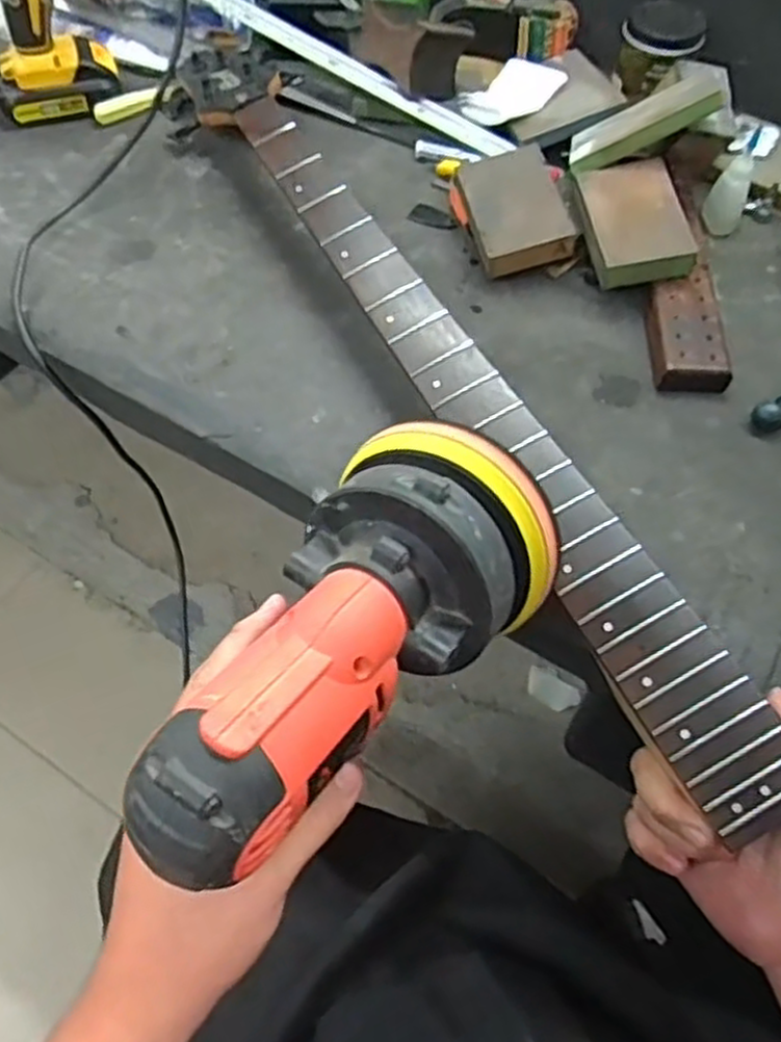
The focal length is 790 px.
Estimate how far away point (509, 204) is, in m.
0.620
